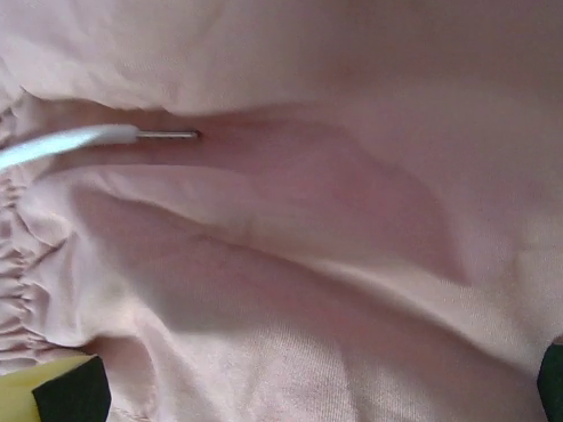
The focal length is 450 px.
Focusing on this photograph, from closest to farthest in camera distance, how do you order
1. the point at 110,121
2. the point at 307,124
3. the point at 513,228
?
the point at 513,228 < the point at 307,124 < the point at 110,121

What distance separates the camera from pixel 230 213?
11.1cm

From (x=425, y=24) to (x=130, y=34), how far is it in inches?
3.25

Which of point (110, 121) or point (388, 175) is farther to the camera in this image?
point (110, 121)

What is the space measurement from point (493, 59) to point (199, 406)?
10.8cm

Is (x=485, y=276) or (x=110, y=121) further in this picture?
(x=110, y=121)

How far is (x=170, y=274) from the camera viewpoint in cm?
11.2

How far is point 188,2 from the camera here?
0.118 metres

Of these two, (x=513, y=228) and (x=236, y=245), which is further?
(x=236, y=245)

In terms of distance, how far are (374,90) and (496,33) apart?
2.8cm

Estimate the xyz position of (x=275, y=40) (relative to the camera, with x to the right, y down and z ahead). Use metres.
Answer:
(-0.001, -0.042, 0.109)

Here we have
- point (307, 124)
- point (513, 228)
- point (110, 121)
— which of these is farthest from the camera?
point (110, 121)

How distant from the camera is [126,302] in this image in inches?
4.72

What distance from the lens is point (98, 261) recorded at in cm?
12.1

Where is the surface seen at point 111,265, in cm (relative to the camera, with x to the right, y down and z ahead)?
(-4.4, 1.4, 11.8)

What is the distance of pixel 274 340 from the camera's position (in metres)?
0.100

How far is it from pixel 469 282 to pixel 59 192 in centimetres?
11.2

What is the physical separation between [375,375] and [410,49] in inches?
2.80

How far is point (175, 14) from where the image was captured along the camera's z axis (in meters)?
0.120

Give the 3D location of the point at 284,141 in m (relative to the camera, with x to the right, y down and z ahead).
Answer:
(0.001, -0.017, 0.112)

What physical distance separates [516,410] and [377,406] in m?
0.029

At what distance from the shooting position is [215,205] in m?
0.112

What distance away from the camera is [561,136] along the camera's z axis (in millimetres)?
80
